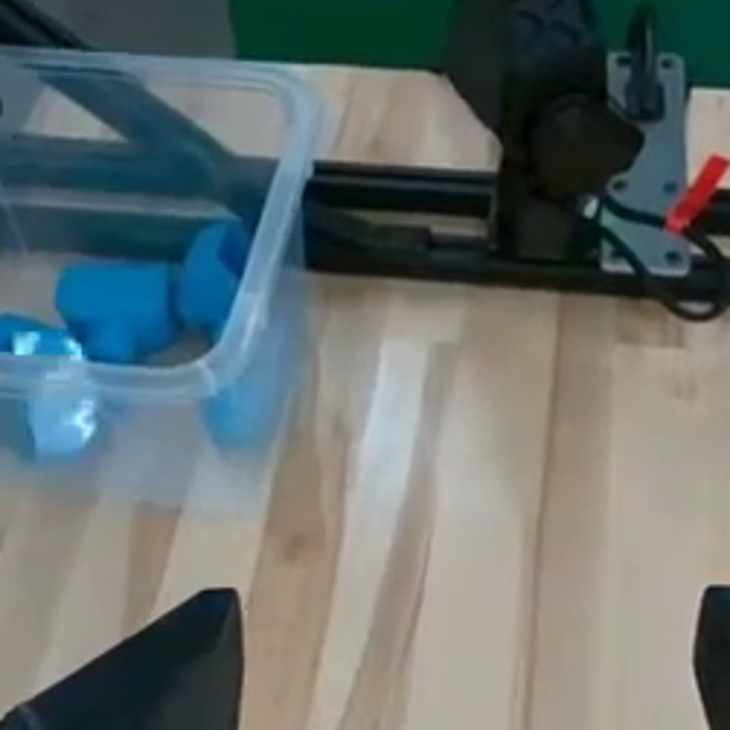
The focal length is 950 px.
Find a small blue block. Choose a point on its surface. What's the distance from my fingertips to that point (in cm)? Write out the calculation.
Where the fingertips would meet: pixel (494, 637), depth ≈ 10.9 cm
Small blue block: pixel (111, 295), depth ≈ 52.3 cm
Forward = object depth − fingertip depth = 52.3 − 10.9 = 41.4 cm
Right of the fingertips ≈ -17.0 cm
Down from the fingertips ≈ -11.8 cm
Distance = √(forward² + right² + down²) = √(41.4² + (-17.0)² + (-11.8)²) = 46.3 cm
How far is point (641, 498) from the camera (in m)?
0.490
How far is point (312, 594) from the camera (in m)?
0.470
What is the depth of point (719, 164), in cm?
52.3
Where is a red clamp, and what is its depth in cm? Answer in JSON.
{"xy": [702, 193], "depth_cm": 52.6}
